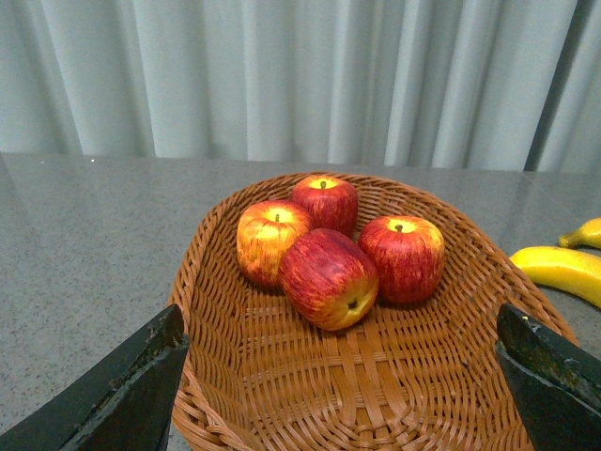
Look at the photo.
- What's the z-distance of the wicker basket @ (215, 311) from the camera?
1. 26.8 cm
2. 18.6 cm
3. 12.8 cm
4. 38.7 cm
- 1. 26.8 cm
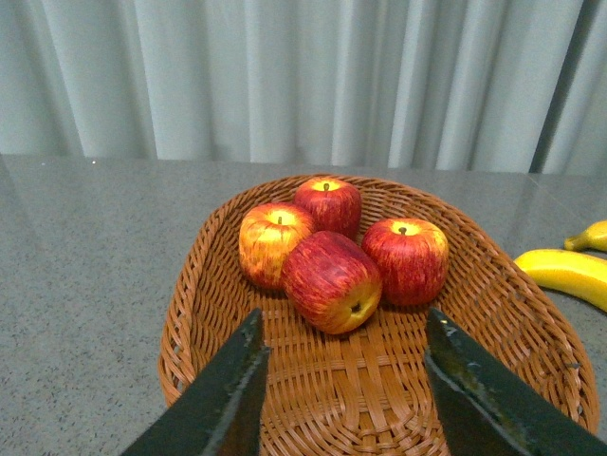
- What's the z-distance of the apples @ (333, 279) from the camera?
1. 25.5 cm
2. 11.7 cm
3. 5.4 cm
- 1. 25.5 cm
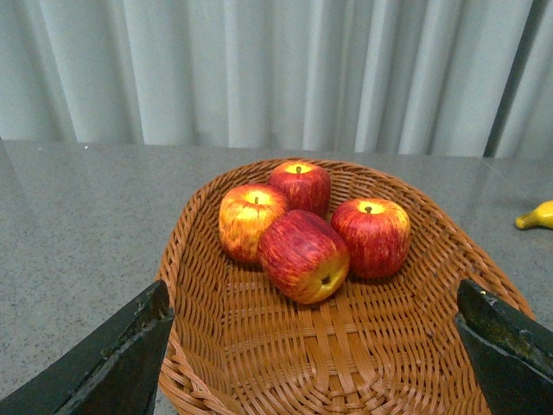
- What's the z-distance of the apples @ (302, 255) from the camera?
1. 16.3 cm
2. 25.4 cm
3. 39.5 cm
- 2. 25.4 cm
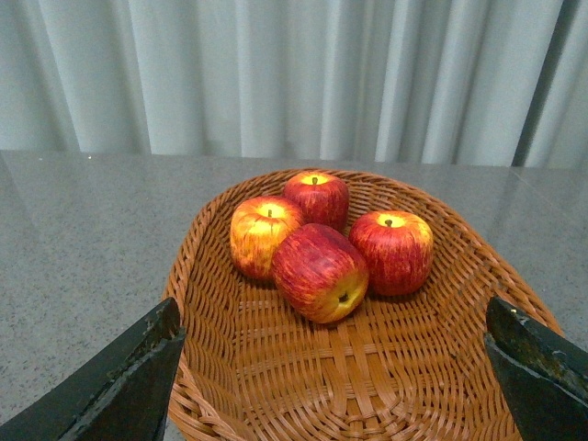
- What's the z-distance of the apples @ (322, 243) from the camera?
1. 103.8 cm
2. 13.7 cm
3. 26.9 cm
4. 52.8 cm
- 3. 26.9 cm
